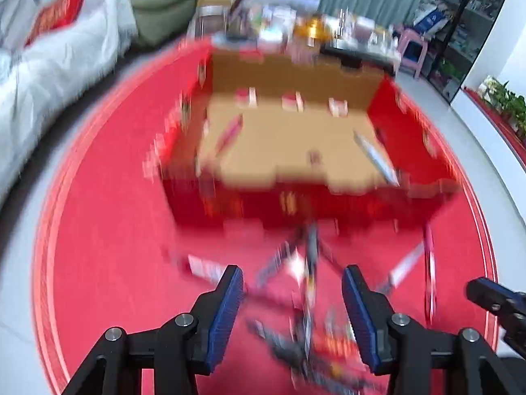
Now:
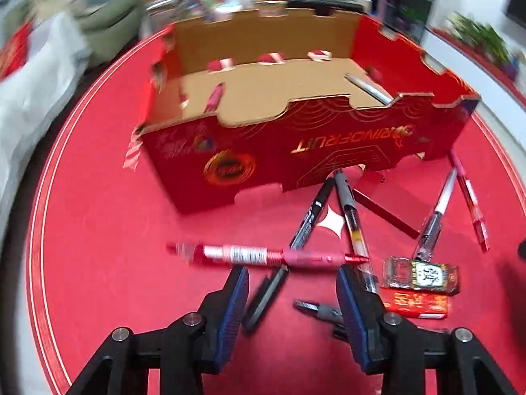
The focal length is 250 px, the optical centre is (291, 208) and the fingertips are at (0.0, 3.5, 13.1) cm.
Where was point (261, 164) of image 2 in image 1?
[249, 210]
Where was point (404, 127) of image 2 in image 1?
[377, 207]
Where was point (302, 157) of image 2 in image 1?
[283, 210]
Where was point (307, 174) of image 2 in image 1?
[286, 223]
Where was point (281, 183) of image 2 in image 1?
[262, 221]
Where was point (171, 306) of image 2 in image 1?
[159, 312]
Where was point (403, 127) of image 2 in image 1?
[377, 206]
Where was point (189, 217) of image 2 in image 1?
[185, 233]
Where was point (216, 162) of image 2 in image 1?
[214, 202]
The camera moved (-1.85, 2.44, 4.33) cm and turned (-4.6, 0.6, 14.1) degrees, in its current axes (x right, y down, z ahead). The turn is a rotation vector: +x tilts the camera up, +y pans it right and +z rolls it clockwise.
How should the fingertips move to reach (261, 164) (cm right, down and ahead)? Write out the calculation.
In image 1: (249, 210)
Lens distortion: small
Without the rotation = (249, 210) rotated by (4.6, -0.6, -14.1) degrees = (246, 201)
Parallax in y = 201 - 164 = 37 px
Pixels from centre = 201 - 208 = -7 px
Depth = (focal length * move down - pixels from centre * move ahead) / parallax = (250 * 2.44 - (-7) * 4.33) / 37 = (610 - (-30.31)) / 37 = 640.31 / 37 = 17.3 cm
Right of the camera = (x - centre x) * depth / focal length = (261 - 291) * 17.3 / 250 = -2.1 cm
Down from the camera = (y - centre y) * depth / focal length = (164 - 208) * 17.3 / 250 = -3.0 cm
From the fingertips = (right, down, depth) - fingertips = (-2.1, -3.0, 17.3) - (0.0, 3.5, 13.1) = (-2.1, -6.5, 4.2) cm
Would closing now pinch that exact spot? no
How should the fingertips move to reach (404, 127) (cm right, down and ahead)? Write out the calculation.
In image 1: (377, 207)
Lens distortion: too large to triangulate
Estimated depth ≈ 17.6 cm
Right of the camera ≈ 8.9 cm
Down from the camera ≈ -6.4 cm
From the fingertips = (right, down, depth) - fingertips = (8.9, -6.4, 17.6) - (0.0, 3.5, 13.1) = (8.9, -9.9, 4.5) cm
Would closing now pinch that exact spot? no
